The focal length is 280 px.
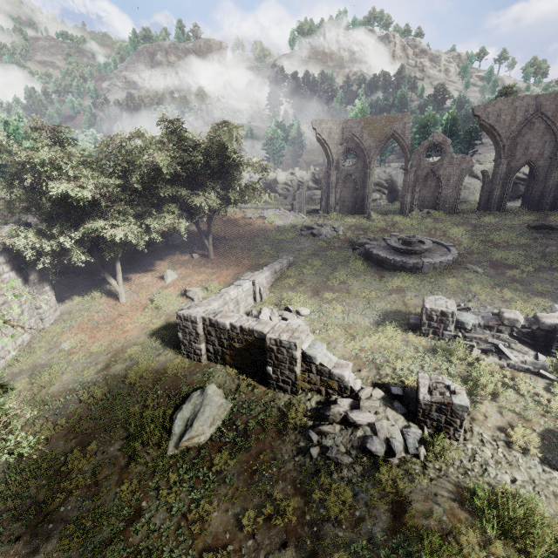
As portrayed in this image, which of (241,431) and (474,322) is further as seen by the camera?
(474,322)

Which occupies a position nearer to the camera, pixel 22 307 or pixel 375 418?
pixel 375 418

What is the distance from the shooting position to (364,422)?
29.3 feet

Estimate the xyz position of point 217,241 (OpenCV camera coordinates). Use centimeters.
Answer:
(-575, -347, 2609)

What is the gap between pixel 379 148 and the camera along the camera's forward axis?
1141 inches

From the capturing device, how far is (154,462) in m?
9.13

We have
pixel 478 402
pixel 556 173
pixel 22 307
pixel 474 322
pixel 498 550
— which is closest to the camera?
pixel 498 550

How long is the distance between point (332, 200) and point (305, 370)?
25.0 m

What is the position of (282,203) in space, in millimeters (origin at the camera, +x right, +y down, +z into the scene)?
(653, -12561, 46469)

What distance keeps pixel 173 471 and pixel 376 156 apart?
3114 cm

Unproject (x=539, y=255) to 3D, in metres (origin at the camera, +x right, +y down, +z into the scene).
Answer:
(16.91, -1.50, 18.12)

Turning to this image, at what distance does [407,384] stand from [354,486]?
462cm

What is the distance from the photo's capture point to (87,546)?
287 inches

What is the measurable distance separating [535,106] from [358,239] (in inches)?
770

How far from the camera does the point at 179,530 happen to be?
7.45 m

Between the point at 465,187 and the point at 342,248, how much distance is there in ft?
84.6

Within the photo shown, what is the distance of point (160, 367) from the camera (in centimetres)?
1288

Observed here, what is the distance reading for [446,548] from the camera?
5.99m

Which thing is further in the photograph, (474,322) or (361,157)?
(361,157)

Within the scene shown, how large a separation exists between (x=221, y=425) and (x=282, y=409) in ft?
7.60

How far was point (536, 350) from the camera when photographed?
37.4ft

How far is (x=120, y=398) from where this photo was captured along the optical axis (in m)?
11.4

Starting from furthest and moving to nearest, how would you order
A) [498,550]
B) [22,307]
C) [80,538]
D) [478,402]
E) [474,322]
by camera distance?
[22,307] → [474,322] → [478,402] → [80,538] → [498,550]
